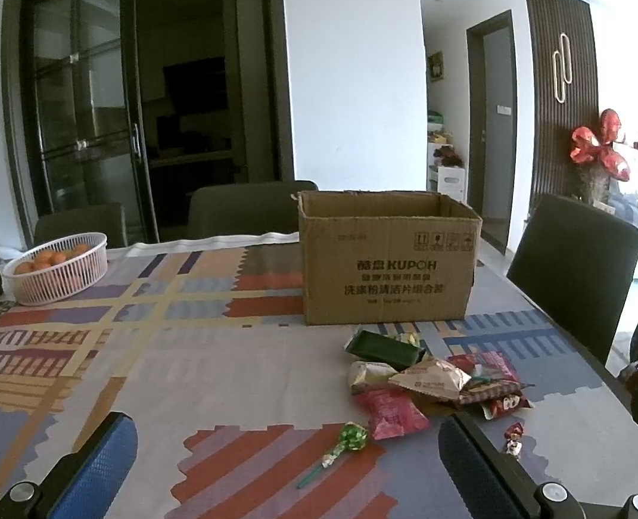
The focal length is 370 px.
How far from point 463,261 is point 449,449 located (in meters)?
0.40

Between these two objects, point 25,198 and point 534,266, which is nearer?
point 534,266

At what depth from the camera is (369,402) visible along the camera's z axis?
325 mm

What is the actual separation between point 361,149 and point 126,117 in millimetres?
1152

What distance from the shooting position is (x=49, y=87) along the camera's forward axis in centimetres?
144.5

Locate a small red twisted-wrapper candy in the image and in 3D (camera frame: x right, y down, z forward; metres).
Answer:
(513, 438), at (0.183, 0.154, 0.272)

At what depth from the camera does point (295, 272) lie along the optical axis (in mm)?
668

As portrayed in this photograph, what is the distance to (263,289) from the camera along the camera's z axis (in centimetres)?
60.3

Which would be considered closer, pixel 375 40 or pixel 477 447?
pixel 477 447

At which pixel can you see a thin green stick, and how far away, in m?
(344,443), 0.280 m

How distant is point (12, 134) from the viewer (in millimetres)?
1406

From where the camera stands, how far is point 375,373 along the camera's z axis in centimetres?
34.9

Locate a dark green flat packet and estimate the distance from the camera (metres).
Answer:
(385, 348), 0.405 metres

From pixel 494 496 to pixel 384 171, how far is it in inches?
64.15

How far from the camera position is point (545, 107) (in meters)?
2.15

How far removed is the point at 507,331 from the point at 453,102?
12.808ft

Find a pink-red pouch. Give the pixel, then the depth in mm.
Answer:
(397, 413), 294 mm

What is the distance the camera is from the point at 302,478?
25.9 centimetres

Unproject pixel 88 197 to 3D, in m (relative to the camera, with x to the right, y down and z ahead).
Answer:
(-1.240, -0.382, 1.703)

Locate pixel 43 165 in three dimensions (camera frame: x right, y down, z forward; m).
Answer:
(-1.515, -0.593, 1.587)

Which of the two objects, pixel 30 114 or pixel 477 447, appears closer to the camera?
pixel 477 447
